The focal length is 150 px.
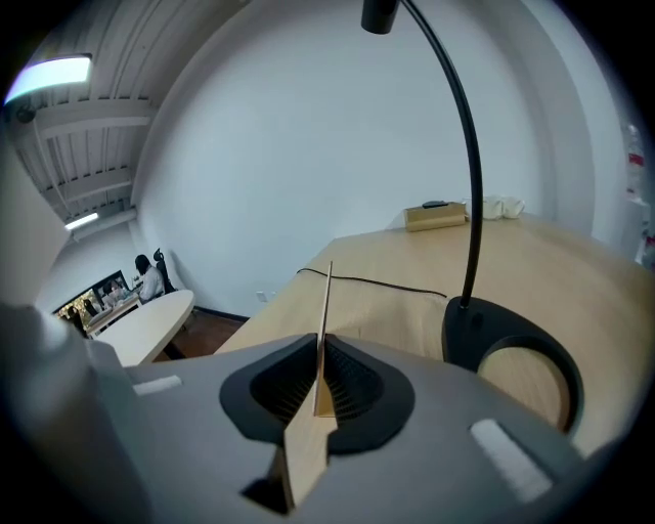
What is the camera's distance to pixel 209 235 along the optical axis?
1.243 m

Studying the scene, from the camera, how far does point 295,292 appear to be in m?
0.395

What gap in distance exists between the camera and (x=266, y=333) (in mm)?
279

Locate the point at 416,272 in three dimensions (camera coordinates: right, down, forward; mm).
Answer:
(207, 31, 313)

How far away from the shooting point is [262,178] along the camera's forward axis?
0.833 m

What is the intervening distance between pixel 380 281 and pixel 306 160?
0.708 meters

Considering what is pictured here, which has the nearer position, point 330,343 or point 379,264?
point 330,343

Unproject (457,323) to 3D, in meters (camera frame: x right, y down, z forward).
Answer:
(0.164, 0.079, 0.144)

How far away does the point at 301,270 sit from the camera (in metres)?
0.520

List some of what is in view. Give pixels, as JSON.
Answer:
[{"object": "card stand", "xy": [323, 330]}]

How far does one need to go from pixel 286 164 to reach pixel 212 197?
75.2 cm

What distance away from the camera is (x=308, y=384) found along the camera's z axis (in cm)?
8.3

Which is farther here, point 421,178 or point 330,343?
point 421,178

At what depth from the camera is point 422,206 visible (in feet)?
1.933

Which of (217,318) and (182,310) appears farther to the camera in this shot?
(217,318)

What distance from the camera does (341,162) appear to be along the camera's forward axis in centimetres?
66.2

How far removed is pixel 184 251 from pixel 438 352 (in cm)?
241.0

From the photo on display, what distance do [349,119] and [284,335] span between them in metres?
0.862
